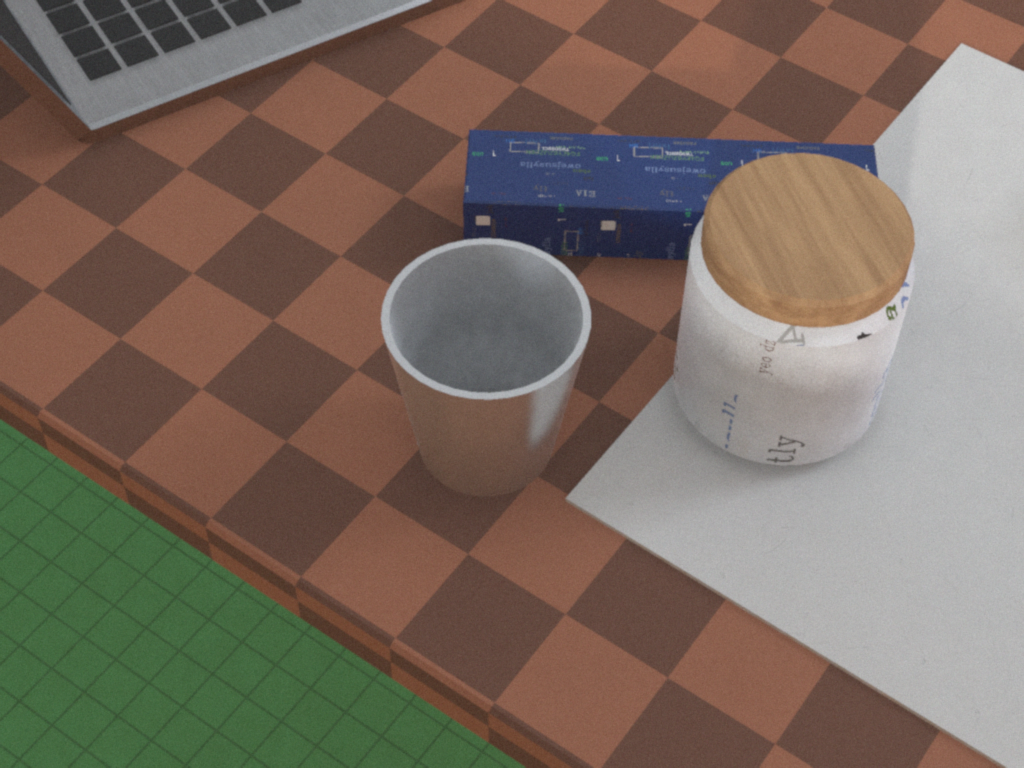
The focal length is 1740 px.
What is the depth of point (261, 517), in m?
0.68
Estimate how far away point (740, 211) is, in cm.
64.5
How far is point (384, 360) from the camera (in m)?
0.73
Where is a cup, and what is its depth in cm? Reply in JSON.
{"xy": [486, 346], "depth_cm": 70.2}
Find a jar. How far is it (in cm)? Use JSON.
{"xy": [792, 307], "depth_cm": 62.1}
